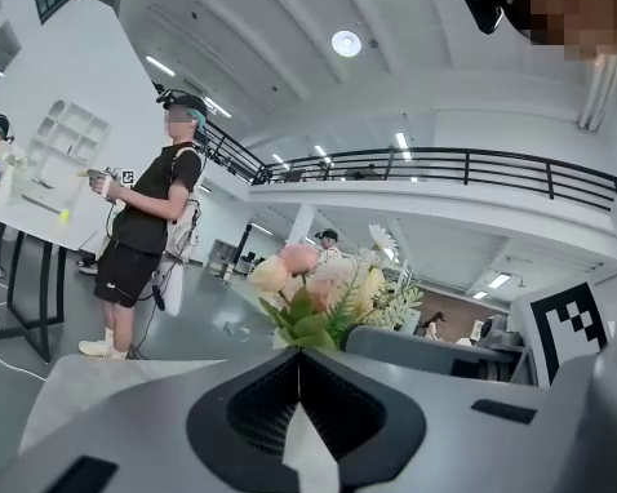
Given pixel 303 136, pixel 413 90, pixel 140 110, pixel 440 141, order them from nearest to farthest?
pixel 140 110
pixel 440 141
pixel 413 90
pixel 303 136

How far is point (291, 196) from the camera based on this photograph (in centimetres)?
435.3

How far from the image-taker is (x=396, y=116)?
5.042 m

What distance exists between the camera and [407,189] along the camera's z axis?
9.035 ft

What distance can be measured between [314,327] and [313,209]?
399.1cm

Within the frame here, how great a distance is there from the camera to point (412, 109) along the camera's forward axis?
3661mm

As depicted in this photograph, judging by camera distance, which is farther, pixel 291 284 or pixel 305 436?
pixel 305 436

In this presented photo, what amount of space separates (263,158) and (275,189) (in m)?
5.265

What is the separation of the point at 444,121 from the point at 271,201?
4.242 meters

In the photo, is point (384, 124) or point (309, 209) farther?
point (384, 124)

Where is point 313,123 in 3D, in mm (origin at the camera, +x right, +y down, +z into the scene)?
(168, -3732, 5389)

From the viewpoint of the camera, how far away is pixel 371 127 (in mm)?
5771

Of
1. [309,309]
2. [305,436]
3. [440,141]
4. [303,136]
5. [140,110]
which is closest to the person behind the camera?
[309,309]

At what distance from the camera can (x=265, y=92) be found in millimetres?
5560

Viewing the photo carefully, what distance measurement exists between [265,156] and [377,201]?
7504mm

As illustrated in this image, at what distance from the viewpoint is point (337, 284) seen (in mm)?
172

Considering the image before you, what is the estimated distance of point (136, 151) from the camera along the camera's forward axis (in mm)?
2097

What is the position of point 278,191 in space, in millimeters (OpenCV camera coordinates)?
(-734, -1352, 4662)

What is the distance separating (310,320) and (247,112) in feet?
27.871

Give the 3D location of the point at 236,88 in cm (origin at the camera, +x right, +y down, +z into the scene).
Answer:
(-237.4, -547.9, 543.9)

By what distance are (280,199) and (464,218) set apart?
366.3 centimetres

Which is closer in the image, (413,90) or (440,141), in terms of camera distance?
(440,141)

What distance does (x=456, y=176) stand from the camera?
8.784 ft
